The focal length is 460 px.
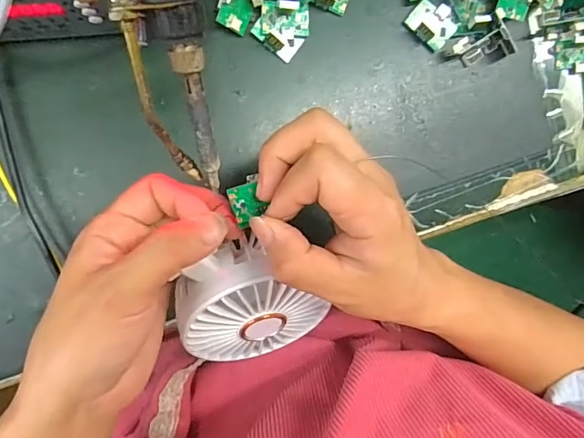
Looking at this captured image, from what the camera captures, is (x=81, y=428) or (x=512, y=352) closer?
(x=81, y=428)

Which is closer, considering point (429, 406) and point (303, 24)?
point (429, 406)

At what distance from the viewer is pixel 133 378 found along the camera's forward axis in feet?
0.748

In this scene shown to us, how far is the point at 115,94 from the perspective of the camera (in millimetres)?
301

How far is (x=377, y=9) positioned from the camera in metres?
0.306

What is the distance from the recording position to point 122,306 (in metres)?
0.196

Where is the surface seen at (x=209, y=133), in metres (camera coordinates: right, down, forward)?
(-0.035, -0.036, 0.198)

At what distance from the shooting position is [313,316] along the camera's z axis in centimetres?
28.6

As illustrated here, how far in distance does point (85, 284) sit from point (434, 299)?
0.169 meters

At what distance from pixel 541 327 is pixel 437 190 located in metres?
0.110

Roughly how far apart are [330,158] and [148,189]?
0.310ft

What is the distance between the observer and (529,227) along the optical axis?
1017 millimetres

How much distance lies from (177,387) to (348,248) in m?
0.202

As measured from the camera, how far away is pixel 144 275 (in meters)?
0.196

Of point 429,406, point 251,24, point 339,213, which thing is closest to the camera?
point 339,213

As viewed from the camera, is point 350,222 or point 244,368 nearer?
point 350,222

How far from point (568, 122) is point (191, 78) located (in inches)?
10.77

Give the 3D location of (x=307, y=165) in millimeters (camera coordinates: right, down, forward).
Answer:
(7, -22, 192)

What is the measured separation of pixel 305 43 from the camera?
1.002 feet

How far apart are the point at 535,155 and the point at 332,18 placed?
17.3 cm

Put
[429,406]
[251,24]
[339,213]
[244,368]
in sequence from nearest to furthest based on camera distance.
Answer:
[339,213] → [429,406] → [251,24] → [244,368]

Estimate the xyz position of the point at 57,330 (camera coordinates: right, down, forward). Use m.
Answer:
(-0.098, 0.047, 0.200)

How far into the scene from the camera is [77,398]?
0.665ft
